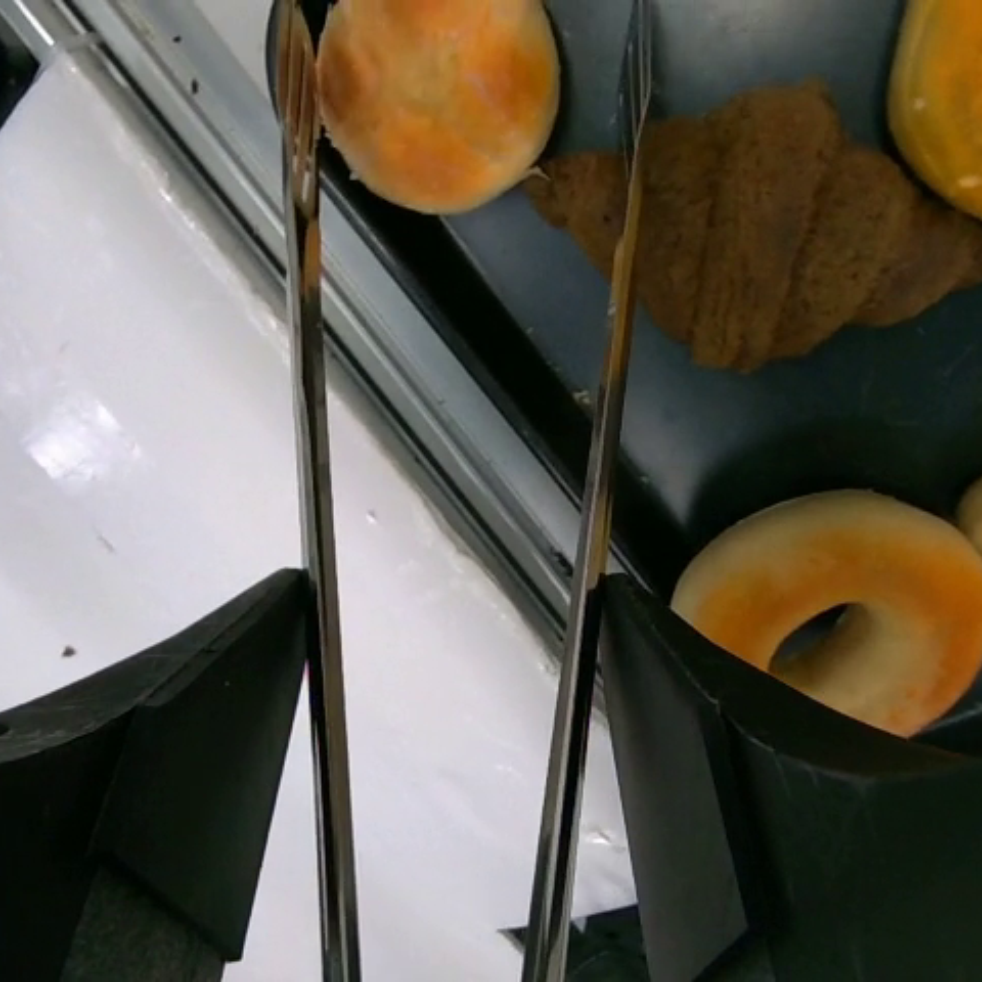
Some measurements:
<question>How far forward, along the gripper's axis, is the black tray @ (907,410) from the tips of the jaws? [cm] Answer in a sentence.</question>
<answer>Looking down the gripper's axis, the fingertips are behind the black tray by 9.5 centimetres.</answer>
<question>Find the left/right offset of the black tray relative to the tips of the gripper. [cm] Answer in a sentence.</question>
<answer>The arm's lateral step to align the jaws with the black tray is 13.6 centimetres to the right.</answer>
